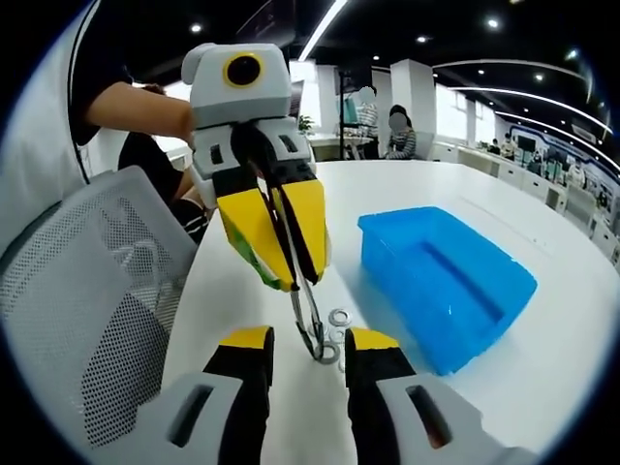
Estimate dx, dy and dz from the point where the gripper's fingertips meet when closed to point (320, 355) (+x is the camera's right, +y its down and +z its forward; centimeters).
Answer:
(0.3, 2.3, 0.4)

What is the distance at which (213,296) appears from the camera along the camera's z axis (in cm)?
18.5

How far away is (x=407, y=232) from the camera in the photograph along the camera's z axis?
22.8 centimetres

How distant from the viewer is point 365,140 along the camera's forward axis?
2.13 m

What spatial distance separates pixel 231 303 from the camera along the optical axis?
0.18 metres

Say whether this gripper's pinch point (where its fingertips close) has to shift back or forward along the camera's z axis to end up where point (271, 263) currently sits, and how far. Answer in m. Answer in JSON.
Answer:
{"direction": "back", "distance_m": 0.049}

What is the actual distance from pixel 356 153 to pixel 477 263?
92.29 inches

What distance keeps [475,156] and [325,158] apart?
2.42 m

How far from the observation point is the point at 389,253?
158mm

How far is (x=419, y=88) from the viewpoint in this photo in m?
2.92

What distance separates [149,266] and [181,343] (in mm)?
129

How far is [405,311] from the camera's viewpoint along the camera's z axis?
145 mm

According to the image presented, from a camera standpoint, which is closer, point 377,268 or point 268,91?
point 268,91

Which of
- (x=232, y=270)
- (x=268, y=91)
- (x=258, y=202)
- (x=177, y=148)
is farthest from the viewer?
(x=177, y=148)

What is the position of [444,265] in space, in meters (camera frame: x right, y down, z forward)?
(0.156, 0.034, 0.202)

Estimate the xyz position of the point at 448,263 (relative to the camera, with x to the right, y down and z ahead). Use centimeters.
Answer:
(16.2, 3.2, 20.2)

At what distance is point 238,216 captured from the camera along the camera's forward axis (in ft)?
0.27

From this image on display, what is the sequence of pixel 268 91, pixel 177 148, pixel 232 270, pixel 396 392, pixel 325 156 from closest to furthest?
1. pixel 396 392
2. pixel 268 91
3. pixel 232 270
4. pixel 325 156
5. pixel 177 148

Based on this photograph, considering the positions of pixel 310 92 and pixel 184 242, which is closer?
pixel 184 242

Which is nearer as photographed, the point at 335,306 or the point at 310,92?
the point at 335,306

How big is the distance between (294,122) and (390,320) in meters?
0.18

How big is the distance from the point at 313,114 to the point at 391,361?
15.087ft

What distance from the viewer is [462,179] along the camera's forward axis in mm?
578

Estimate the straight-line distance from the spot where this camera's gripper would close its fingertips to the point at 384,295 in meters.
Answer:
0.08

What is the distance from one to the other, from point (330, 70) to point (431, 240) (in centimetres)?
482.2

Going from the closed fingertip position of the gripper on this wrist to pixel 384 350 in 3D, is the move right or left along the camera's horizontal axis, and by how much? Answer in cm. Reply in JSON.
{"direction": "right", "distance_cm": 3.0}

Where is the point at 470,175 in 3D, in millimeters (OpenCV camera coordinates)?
(684, -262, 653)
